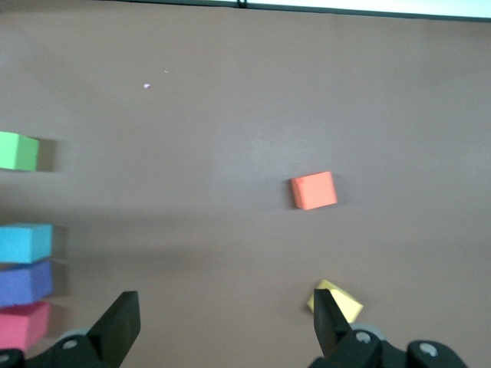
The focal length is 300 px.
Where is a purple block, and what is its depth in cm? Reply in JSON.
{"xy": [26, 284], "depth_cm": 49.7}
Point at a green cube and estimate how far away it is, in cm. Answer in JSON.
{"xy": [19, 149], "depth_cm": 50.2}
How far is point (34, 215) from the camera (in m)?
0.555
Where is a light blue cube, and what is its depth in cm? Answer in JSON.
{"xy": [24, 241], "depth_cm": 49.5}
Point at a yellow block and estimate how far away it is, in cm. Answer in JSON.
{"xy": [348, 304], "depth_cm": 54.1}
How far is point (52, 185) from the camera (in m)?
0.557
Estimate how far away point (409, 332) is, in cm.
61.1
